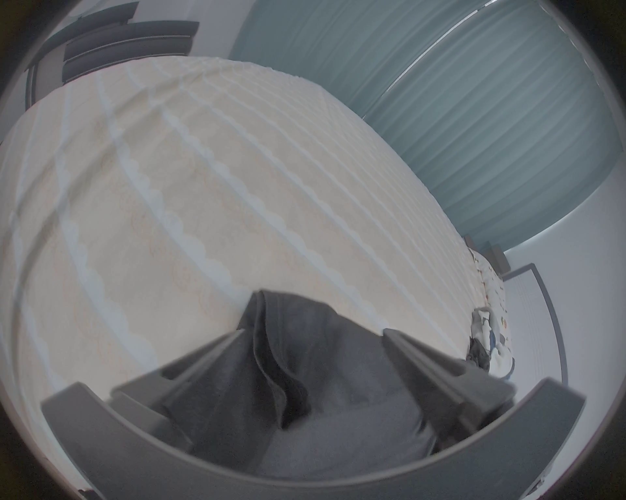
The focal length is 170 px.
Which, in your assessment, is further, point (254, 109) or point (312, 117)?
point (312, 117)

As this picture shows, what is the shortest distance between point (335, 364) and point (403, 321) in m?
0.14

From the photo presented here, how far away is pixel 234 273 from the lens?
123 millimetres

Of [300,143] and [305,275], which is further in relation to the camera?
[300,143]

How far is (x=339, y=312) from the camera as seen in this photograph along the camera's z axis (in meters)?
0.16

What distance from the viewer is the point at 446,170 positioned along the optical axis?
1.00m

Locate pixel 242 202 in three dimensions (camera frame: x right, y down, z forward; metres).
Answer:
(-0.068, -0.046, 0.155)

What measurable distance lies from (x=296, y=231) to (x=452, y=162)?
1453mm

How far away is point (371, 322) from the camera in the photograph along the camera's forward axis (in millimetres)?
175

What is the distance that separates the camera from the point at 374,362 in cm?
14.2

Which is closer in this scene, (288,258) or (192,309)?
(192,309)

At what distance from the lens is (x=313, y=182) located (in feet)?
0.76

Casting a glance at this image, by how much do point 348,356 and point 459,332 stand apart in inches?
15.53

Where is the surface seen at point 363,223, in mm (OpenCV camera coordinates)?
(80, -41, 255)

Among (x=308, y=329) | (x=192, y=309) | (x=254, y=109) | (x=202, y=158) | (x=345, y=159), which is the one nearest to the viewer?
(x=192, y=309)

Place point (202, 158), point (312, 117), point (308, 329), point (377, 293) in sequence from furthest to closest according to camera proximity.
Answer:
point (312, 117)
point (377, 293)
point (202, 158)
point (308, 329)

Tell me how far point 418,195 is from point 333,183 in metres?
0.56

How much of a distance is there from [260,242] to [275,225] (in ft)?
0.09

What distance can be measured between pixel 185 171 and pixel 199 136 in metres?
0.07

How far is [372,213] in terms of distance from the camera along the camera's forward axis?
28.5 cm

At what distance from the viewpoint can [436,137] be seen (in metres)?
0.91

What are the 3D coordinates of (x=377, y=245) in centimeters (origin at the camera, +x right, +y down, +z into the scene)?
(10.0, -0.6, 24.8)

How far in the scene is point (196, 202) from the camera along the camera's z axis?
0.13 meters
